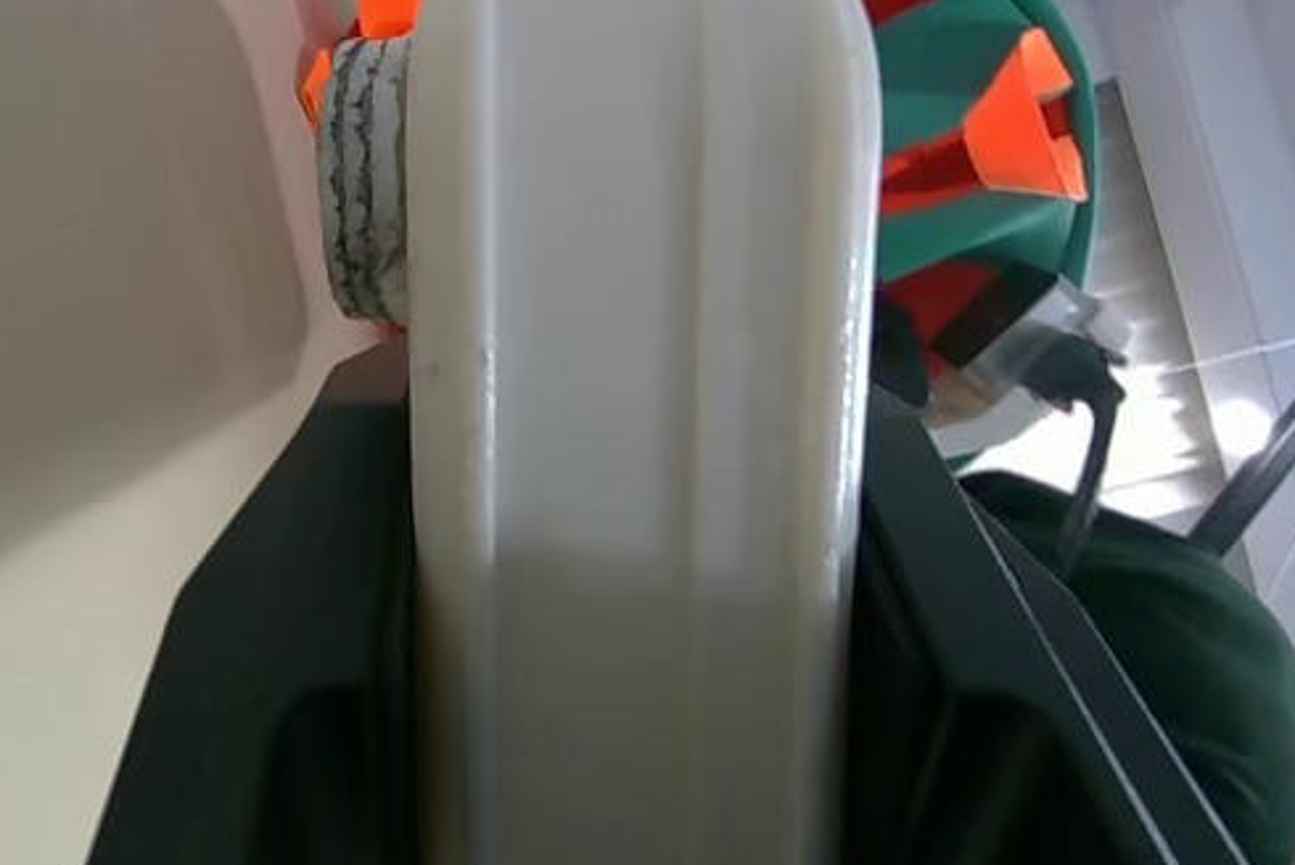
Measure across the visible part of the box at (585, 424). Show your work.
Physical span ≈ 2.7 cm
Opposite edges: (413, 424), (862, 424)
Span in the image = 862 − 413 = 449 px
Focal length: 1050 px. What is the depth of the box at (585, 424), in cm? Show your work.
Distance from the camera = focal length × physical span / span in the image = 1050 × 2.7 / 449 = 6.3 cm
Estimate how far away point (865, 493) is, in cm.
6.7
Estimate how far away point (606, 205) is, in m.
0.064
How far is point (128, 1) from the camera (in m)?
0.192
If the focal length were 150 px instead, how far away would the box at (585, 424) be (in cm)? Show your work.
Distance from the camera = focal length × physical span / span in the image = 150 × 2.7 / 449 = 0.9 cm
